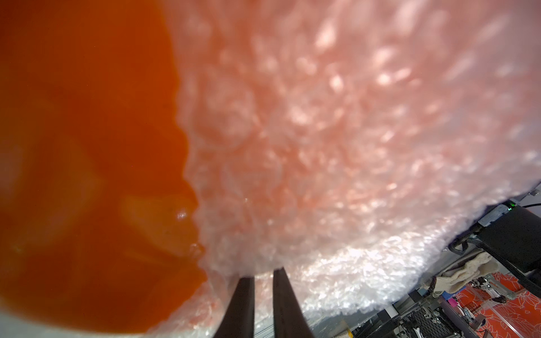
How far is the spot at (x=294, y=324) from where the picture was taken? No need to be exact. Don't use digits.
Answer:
Two inches.
